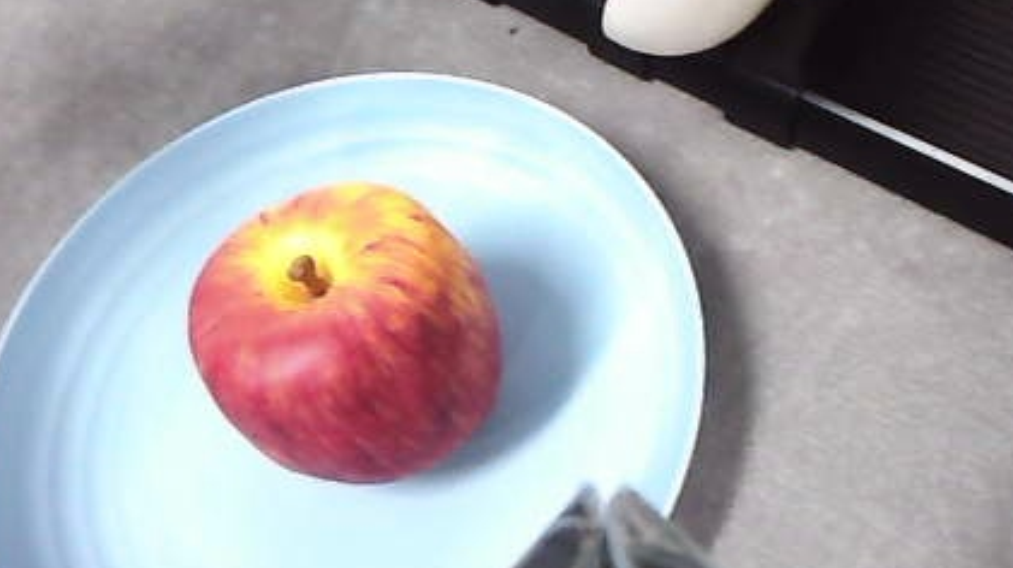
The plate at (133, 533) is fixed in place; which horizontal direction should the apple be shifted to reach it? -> left
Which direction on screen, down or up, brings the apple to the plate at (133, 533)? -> down
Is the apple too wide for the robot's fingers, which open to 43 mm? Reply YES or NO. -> YES
